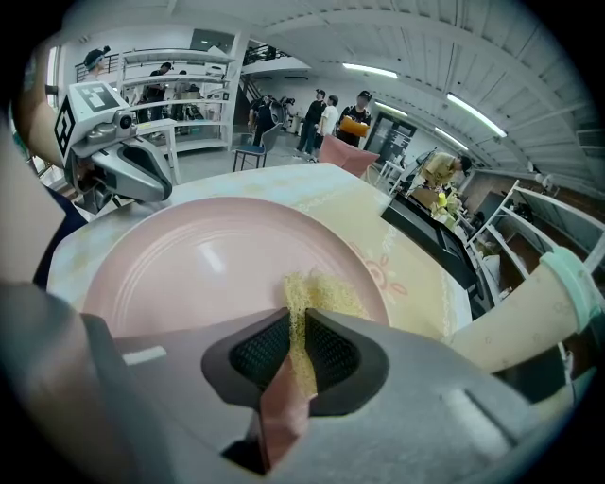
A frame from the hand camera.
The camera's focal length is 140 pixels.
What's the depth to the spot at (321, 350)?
about 81mm
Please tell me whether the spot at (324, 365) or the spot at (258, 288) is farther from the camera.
the spot at (258, 288)
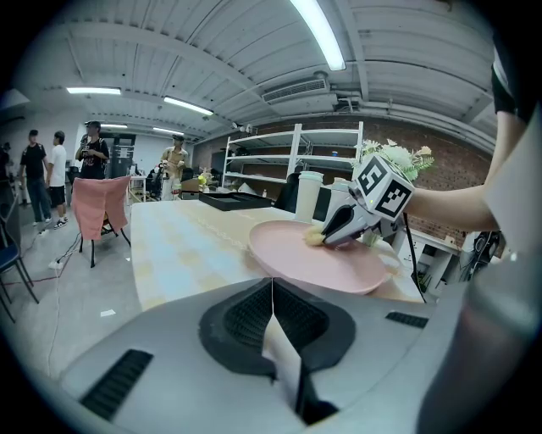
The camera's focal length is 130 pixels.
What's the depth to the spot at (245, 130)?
about 2695mm
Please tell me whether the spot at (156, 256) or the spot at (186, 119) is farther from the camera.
the spot at (186, 119)
